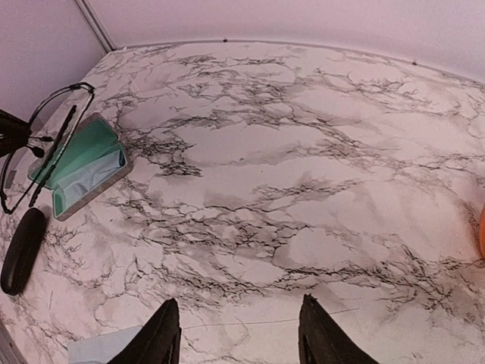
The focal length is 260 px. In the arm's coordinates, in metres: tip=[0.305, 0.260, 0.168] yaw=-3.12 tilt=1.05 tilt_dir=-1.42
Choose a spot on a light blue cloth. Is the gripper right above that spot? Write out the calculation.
Light blue cloth: at (100, 349)
Going straight down, the gripper lands at: (276, 323)
Offset right in the picture ≈ -0.209 m
Offset up in the picture ≈ -0.043 m
Picture right, in the arm's axes = (cos(yaw), sin(yaw)) = (cos(-3.12), sin(-3.12)) = (-1.000, -0.022)
Picture up, in the arm's axes = (-sin(yaw), cos(yaw)) = (0.022, -1.000)
Move = offset right × picture right + offset up × picture up = -0.209 × (-1.000, -0.022) + (-0.043) × (0.022, -1.000) = (0.208, 0.048) m
New position = tip + move = (0.305, 0.260) + (0.208, 0.048) = (0.513, 0.308) m
Length of the move = √(0.208² + 0.048²) = 0.213 m
Lined up (within 0.02 m)? 0.213 ≥ 0.02, so no
